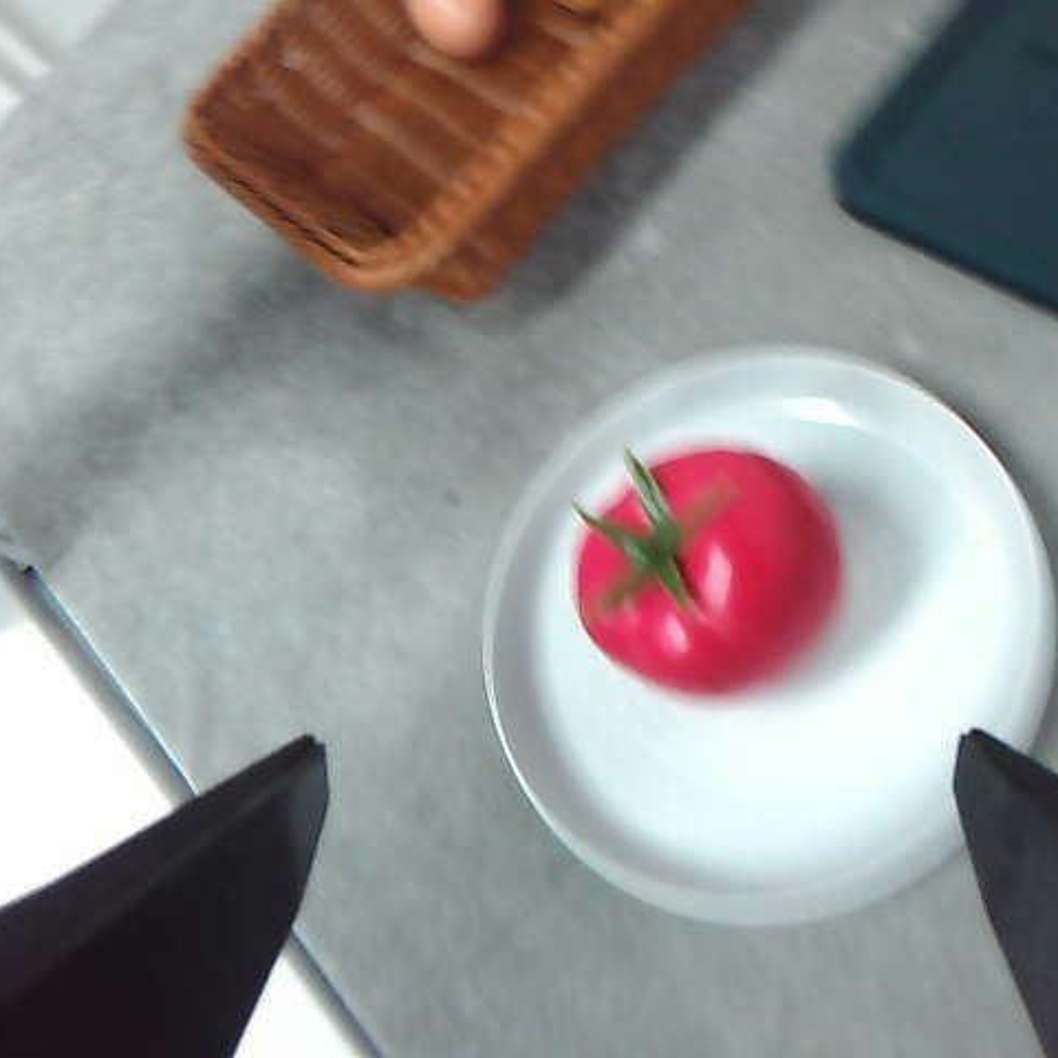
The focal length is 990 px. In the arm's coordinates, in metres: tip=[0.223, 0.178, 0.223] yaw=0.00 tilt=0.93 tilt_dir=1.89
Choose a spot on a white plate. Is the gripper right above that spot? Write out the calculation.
White plate: at (787, 803)
Spot straight below the gripper: (904, 934)
Gap right in the image ~ -0.029 m
Gap up in the image ~ 0.038 m
Image right, in the arm's axes = (cos(yaw), sin(yaw)) = (cos(0.00), sin(0.00)) = (1.000, 0.000)
Image up, in the arm's axes = (-sin(yaw), cos(yaw)) = (0.000, 1.000)
Move = gap right * image right + gap up * image up = -0.029 * (1.000, 0.000) + 0.038 * (0.000, 1.000) = (-0.029, 0.038) m
New position = tip + move = (0.223, 0.178) + (-0.029, 0.038) = (0.194, 0.216) m
Length of the move = sqrt((-0.029)**2 + 0.038**2) = 0.048 m
Lined up (within 0.02 m)? 0.048 >= 0.02, so no
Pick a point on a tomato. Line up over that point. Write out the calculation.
Tomato: at (708, 563)
Spot straight below the gripper: (904, 934)
Gap right in the image ~ -0.031 m
Gap up in the image ~ 0.090 m
Image right, in the arm's axes = (cos(yaw), sin(yaw)) = (cos(0.00), sin(0.00)) = (1.000, 0.000)
Image up, in the arm's axes = (-sin(yaw), cos(yaw)) = (0.000, 1.000)
Move = gap right * image right + gap up * image up = -0.031 * (1.000, 0.000) + 0.090 * (0.000, 1.000) = (-0.031, 0.090) m
New position = tip + move = (0.223, 0.178) + (-0.031, 0.090) = (0.192, 0.268) m
Length of the move = sqrt((-0.031)**2 + 0.090**2) = 0.095 m
Lined up before moving (within 0.02 m)? 0.095 >= 0.02, so no
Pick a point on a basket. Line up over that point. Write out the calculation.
Basket: at (411, 166)
Spot straight below the gripper: (904, 934)
Gap right in the image ~ -0.189 m
Gap up in the image ~ 0.347 m
Image right, in the arm's axes = (cos(yaw), sin(yaw)) = (cos(0.00), sin(0.00)) = (1.000, 0.000)
Image up, in the arm's axes = (-sin(yaw), cos(yaw)) = (0.000, 1.000)
Move = gap right * image right + gap up * image up = -0.189 * (1.000, 0.000) + 0.347 * (0.000, 1.000) = (-0.189, 0.347) m
New position = tip + move = (0.223, 0.178) + (-0.189, 0.347) = (0.034, 0.525) m
Length of the move = sqrt((-0.189)**2 + 0.347**2) = 0.395 m
Lined up before moving (within 0.02 m)? 0.395 >= 0.02, so no
